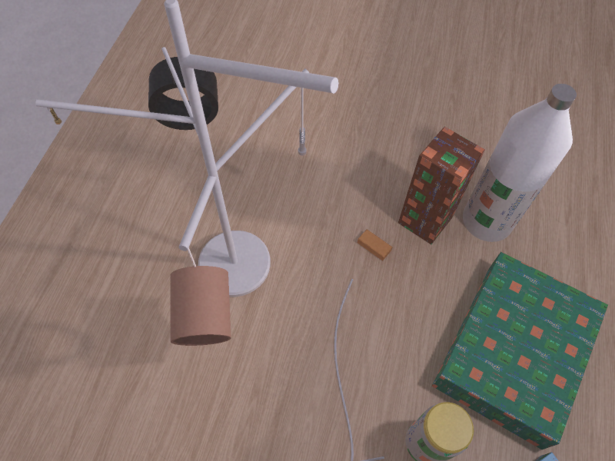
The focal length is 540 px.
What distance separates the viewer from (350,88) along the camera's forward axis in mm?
1086

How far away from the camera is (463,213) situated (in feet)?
3.067

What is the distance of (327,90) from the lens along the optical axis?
1.405 feet

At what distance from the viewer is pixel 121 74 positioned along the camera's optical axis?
1.098 m

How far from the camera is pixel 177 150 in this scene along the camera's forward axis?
1.005 m

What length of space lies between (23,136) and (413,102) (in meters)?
1.451

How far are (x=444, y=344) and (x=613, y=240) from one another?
362 mm

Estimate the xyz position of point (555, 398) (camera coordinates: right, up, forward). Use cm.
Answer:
(33.7, -22.8, 73.2)

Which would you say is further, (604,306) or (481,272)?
(481,272)

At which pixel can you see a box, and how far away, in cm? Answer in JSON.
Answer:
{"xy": [523, 351], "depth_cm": 76.3}

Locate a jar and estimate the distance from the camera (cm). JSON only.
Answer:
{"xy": [440, 433], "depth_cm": 63.8}

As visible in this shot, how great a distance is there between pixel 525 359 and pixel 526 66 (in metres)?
0.655

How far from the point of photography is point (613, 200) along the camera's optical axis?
0.961m

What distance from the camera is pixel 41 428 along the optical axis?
76.2 centimetres

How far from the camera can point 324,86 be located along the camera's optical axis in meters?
0.427

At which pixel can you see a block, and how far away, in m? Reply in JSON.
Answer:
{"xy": [374, 244], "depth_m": 0.893}

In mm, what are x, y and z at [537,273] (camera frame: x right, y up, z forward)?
(352, -65, 823)

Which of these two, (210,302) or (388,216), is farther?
(388,216)

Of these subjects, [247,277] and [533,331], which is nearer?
[533,331]

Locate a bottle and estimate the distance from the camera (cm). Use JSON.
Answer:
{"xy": [520, 165], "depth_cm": 73.9}

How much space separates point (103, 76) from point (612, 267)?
101.5 cm
